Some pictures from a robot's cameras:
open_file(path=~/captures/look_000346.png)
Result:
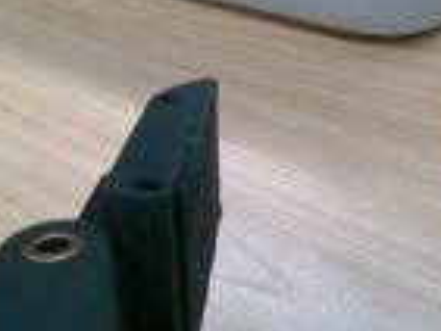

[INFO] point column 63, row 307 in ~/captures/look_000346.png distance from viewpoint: 6.3 cm
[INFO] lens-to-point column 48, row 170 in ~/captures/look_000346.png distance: 17.4 cm
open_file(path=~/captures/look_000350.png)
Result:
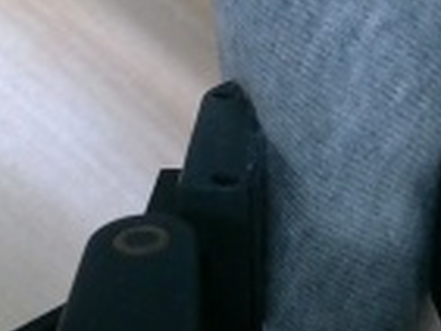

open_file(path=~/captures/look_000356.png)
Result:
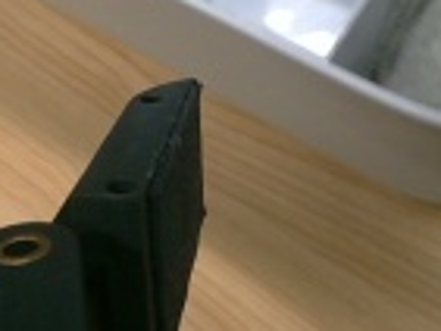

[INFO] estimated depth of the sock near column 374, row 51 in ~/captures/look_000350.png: 7.8 cm
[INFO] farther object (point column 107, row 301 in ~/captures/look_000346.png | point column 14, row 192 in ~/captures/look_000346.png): point column 14, row 192 in ~/captures/look_000346.png
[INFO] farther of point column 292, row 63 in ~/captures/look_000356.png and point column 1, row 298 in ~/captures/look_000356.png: point column 292, row 63 in ~/captures/look_000356.png
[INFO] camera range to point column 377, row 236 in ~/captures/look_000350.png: 8.3 cm
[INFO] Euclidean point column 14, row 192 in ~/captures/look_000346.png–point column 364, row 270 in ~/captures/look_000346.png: 8.6 cm
